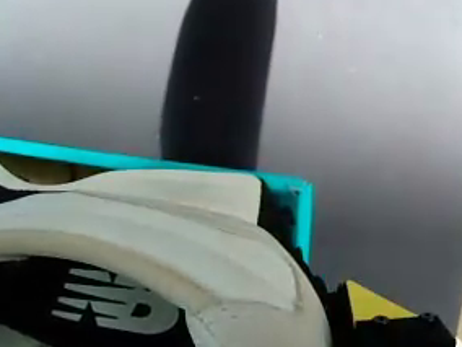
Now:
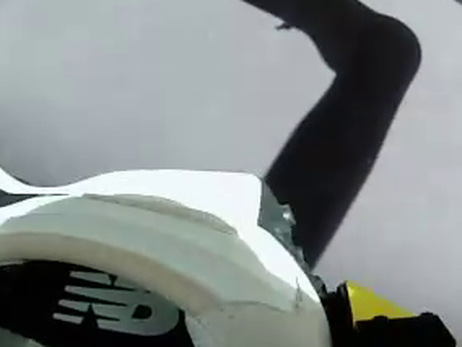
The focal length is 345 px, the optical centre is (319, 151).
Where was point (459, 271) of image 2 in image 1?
[401, 69]
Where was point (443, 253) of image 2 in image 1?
[375, 49]
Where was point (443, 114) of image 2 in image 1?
out of view
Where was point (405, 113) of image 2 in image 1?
out of view
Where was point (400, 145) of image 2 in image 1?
out of view
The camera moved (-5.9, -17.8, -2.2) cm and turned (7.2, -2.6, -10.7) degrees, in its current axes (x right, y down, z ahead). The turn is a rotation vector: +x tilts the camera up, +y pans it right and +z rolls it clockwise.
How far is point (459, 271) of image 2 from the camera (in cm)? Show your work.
Match in image 1: (401, 69)
Lens distortion: too large to triangulate
Estimated depth ≈ 39.7 cm
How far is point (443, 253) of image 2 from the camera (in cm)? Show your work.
Match in image 1: (375, 49)
Lens distortion: too large to triangulate
Estimated depth ≈ 39.6 cm
